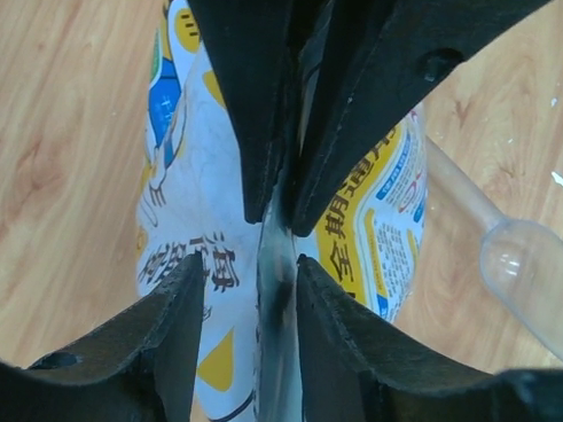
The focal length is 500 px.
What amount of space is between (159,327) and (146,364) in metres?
0.018

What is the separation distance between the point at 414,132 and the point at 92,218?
316 mm

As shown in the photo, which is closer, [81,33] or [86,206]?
[86,206]

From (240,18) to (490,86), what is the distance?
0.386m

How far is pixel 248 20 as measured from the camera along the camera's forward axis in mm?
82

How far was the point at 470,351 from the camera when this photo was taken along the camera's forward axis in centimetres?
38.4

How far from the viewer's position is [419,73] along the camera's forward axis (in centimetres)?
9.7

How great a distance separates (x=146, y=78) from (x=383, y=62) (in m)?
0.406

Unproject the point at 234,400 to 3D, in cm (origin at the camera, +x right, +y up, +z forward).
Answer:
(-1.5, -5.9, 15.5)

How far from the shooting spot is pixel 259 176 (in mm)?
130

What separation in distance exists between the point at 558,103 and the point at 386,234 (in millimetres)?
269

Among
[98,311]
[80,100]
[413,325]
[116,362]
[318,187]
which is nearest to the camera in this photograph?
[116,362]

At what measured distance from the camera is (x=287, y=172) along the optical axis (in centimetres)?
14.7

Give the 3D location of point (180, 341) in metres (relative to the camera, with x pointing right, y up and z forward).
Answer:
(-0.017, -0.022, 0.084)

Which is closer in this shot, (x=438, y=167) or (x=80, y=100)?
(x=438, y=167)

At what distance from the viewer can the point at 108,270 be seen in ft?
1.419

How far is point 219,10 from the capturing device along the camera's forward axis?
0.080 m

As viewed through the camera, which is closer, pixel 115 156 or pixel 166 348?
pixel 166 348

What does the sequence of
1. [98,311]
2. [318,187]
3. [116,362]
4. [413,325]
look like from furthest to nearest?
[98,311], [413,325], [318,187], [116,362]

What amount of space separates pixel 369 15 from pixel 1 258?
46.0 cm

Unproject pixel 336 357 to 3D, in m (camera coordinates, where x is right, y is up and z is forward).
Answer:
(0.009, -0.023, 0.079)

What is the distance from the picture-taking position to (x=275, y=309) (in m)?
0.150

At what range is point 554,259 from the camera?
38.7 cm
